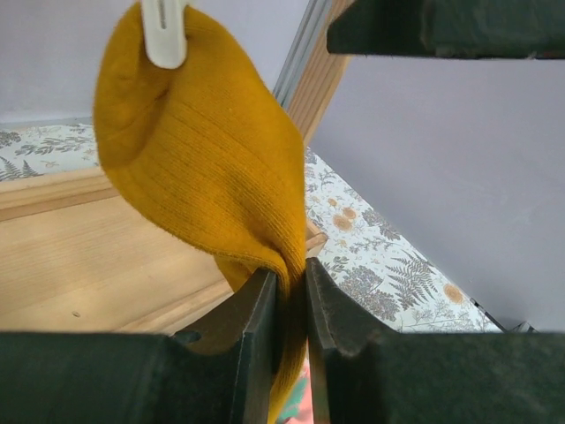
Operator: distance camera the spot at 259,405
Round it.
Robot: 3 inches.
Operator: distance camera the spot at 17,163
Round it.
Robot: 21 inches.
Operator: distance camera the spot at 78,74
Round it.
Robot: 24 inches.
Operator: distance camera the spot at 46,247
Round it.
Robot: 17 inches.
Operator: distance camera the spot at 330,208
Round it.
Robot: 28 inches.
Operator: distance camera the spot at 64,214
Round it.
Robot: 19 inches.
